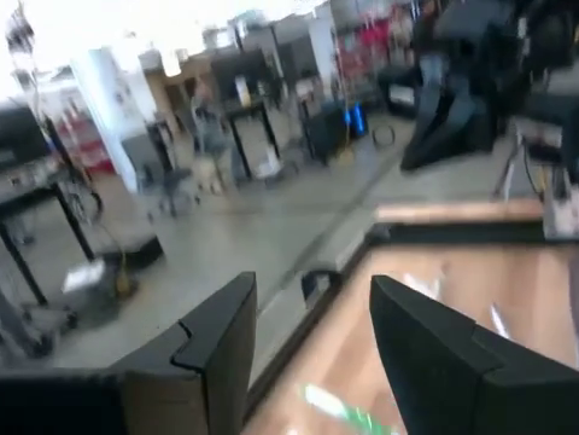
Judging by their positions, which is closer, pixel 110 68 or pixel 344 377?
pixel 344 377

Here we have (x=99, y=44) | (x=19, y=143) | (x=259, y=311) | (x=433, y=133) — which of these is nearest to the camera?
(x=433, y=133)

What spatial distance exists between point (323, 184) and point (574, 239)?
3.504m

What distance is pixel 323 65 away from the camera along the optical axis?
15.886 feet

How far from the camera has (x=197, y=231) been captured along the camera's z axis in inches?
150.35

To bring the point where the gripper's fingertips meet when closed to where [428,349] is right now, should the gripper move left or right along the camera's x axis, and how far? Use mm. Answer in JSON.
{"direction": "right", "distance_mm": 19}

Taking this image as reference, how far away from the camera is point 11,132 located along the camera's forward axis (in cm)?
248.0

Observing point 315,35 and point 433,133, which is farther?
point 315,35

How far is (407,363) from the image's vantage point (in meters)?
0.083

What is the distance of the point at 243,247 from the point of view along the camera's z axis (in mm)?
3186

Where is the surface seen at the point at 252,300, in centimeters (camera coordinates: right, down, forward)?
(-0.9, 1.9, 9.2)

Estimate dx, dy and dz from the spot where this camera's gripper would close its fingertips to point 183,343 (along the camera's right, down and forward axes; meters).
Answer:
(-0.025, 0.001, -0.044)

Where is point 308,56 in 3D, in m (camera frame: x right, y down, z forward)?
(0.222, -1.943, 4.730)

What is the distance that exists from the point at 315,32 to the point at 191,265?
3.209m

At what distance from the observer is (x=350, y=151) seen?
4.953 meters

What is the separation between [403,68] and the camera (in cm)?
38.3

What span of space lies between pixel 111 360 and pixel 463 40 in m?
2.419

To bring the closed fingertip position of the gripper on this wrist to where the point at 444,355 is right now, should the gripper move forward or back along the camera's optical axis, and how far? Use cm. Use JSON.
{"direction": "back", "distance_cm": 4.1}

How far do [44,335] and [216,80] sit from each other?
2755 millimetres

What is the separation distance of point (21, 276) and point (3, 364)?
81.0 centimetres

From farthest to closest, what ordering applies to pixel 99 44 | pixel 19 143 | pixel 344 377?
pixel 99 44
pixel 19 143
pixel 344 377

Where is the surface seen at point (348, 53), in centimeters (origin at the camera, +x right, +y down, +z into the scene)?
(72.2, -202.8, 487.3)

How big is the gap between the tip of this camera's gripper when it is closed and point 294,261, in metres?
2.617

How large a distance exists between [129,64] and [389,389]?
5256 mm

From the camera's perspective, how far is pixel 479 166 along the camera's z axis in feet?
10.922

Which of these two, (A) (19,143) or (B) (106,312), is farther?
(B) (106,312)

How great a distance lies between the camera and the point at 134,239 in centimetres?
338.6
